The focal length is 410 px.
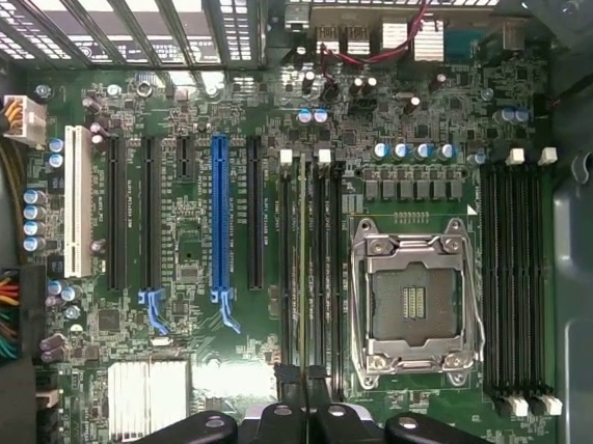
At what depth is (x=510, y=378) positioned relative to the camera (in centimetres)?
25.1

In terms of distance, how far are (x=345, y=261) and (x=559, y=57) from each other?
0.18 m

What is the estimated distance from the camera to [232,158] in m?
0.25

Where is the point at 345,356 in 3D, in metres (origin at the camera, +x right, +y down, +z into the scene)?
(0.029, 0.081, 0.246)

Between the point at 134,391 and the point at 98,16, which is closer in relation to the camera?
the point at 98,16

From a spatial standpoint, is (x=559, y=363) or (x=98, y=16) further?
(x=559, y=363)

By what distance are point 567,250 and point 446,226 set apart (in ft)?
0.25

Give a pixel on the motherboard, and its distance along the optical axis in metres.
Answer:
(267, 331), 0.244 metres

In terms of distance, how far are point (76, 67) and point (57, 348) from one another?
166 millimetres

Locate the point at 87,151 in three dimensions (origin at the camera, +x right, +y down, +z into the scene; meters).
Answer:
(-0.121, -0.041, 0.232)

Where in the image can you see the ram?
[303,274]

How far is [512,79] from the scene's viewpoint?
262mm

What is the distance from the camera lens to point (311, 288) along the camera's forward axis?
0.24m

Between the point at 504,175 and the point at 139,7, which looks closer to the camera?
the point at 139,7

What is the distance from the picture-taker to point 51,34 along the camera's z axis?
0.659 feet

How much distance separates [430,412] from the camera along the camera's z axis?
25.0cm

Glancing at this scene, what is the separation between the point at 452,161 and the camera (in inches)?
10.10

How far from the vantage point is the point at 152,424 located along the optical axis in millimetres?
229

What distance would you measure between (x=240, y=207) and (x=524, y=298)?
0.18 m

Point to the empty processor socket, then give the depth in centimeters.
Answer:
[414, 300], 24.9 centimeters
